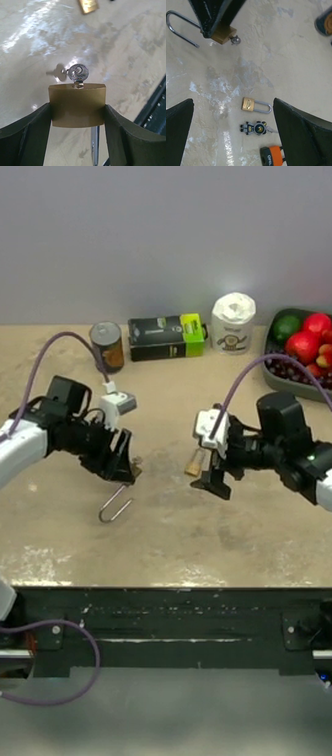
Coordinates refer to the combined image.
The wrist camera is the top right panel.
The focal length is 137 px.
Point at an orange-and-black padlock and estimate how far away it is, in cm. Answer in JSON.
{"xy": [271, 157], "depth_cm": 28.7}
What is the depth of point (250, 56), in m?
0.354
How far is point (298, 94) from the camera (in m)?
0.361
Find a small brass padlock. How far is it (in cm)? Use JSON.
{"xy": [248, 104], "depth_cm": 31.4}
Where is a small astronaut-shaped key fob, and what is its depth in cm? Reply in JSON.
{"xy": [256, 128], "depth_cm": 29.8}
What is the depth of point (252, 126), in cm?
30.1
